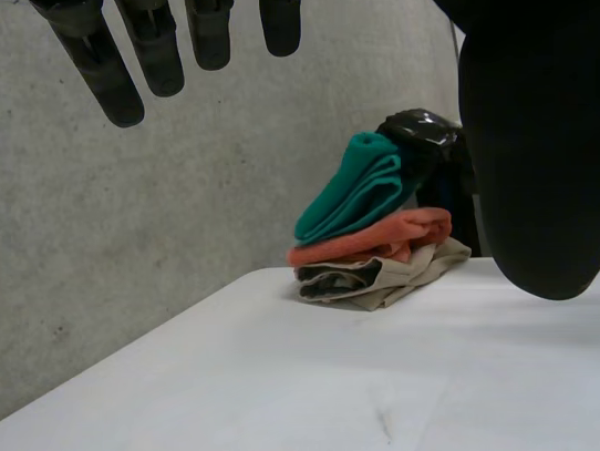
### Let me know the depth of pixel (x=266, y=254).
1055 millimetres

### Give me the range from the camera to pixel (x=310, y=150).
1242 millimetres

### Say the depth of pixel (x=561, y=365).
398 millimetres

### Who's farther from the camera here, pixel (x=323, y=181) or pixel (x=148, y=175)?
Pixel (x=323, y=181)

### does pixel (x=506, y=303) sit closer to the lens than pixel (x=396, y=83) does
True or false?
True

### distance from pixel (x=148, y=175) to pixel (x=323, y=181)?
595 millimetres

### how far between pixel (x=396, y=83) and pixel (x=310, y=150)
764 millimetres

